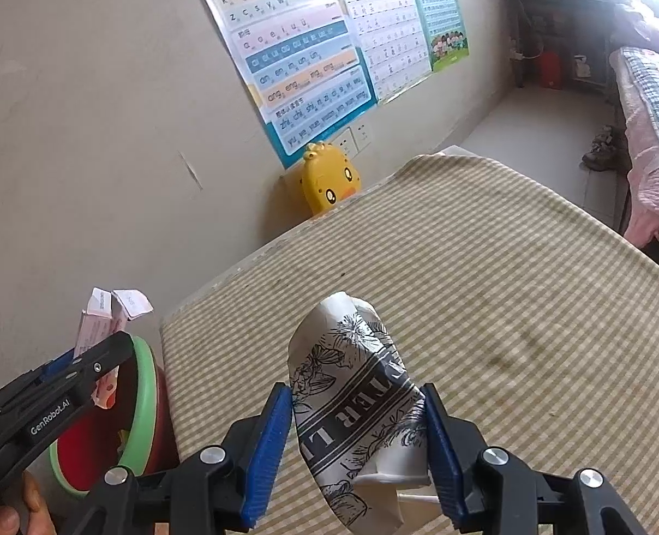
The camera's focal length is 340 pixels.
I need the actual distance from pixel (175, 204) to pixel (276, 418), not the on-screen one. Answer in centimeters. 59.4
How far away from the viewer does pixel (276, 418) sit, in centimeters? 9.5
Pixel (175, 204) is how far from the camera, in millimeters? 591
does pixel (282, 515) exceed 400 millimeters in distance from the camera no
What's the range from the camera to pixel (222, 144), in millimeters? 627
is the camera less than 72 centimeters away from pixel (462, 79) no
